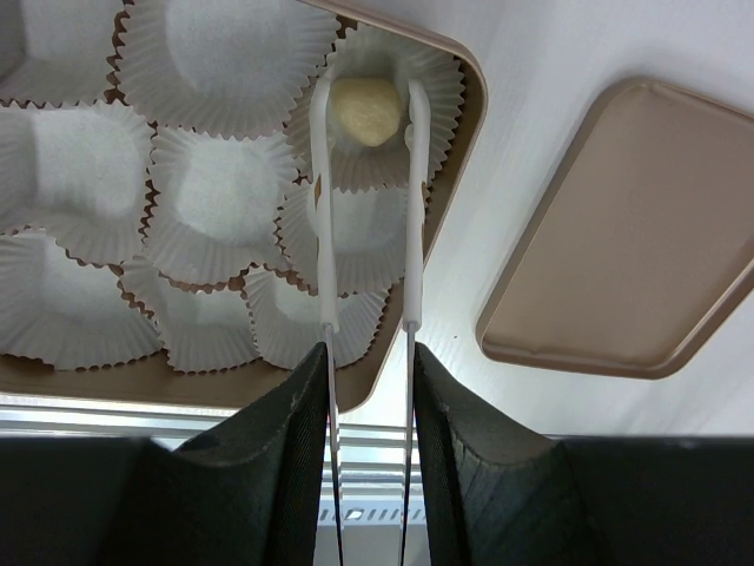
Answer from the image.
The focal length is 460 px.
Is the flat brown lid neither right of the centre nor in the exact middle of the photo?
No.

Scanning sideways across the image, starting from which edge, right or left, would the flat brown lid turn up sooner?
Right.

